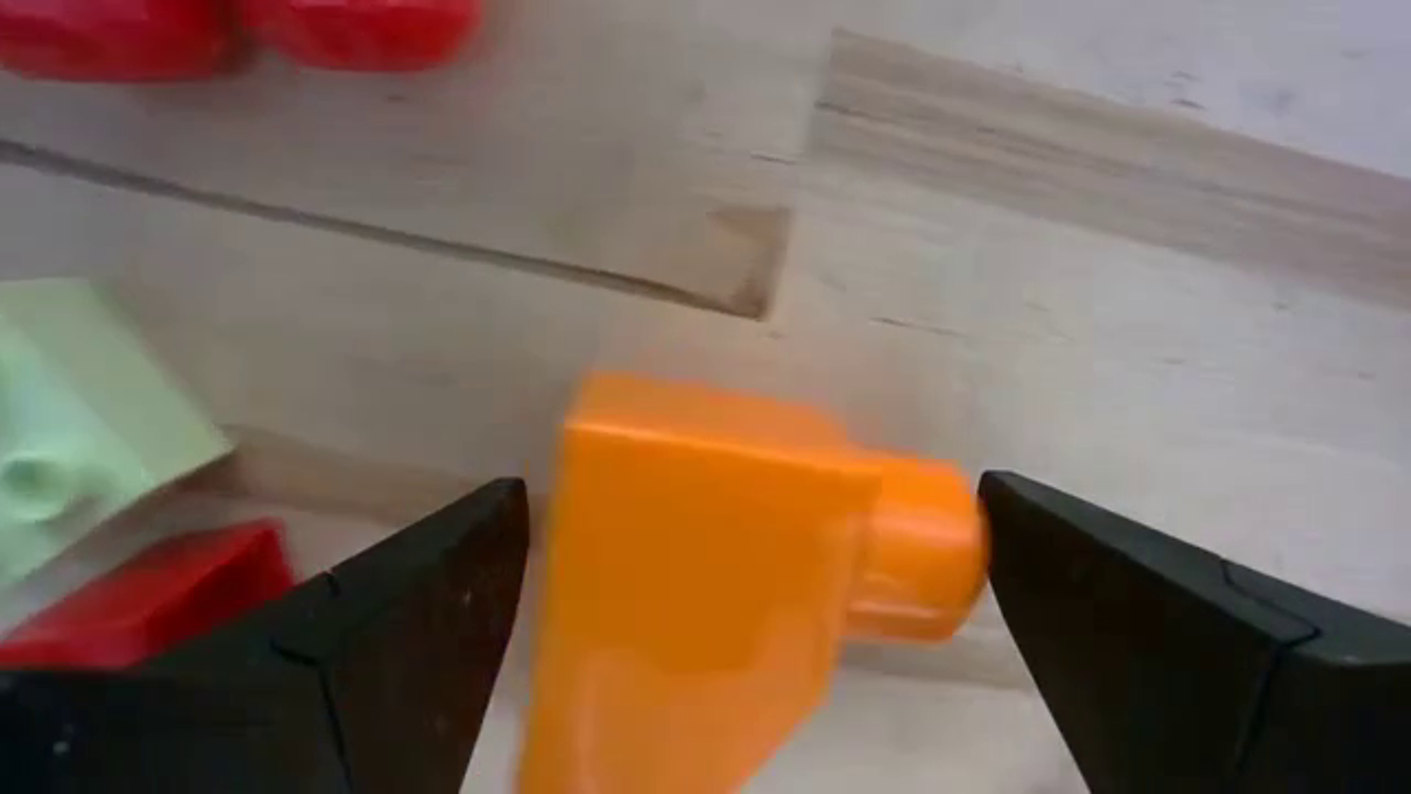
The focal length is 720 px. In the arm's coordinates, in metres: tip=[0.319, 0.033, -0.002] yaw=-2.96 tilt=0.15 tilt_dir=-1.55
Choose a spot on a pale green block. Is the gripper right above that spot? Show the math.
Pale green block: pixel (76, 453)
Spot straight below the gripper: (773, 515)
Error right in the image ≈ -0.088 m
Error up in the image ≈ 0.016 m
Image right, in the arm's axes = (cos(yaw), sin(yaw)) = (cos(-2.96), sin(-2.96)) = (-0.984, -0.181)
Image up, in the arm's axes = (-sin(yaw), cos(yaw)) = (0.181, -0.984)
Move = error right · image right + error up · image up = -0.088 · (-0.984, -0.181) + 0.016 · (0.181, -0.984) = (0.089, 0.000) m
New position = tip + move = (0.319, 0.033) + (0.089, 0.000) = (0.408, 0.033) m
Distance to move = √(0.089² + 0.000²) = 0.089 m
Lined up (within 0.02 m)? 0.089 ≥ 0.02, so no
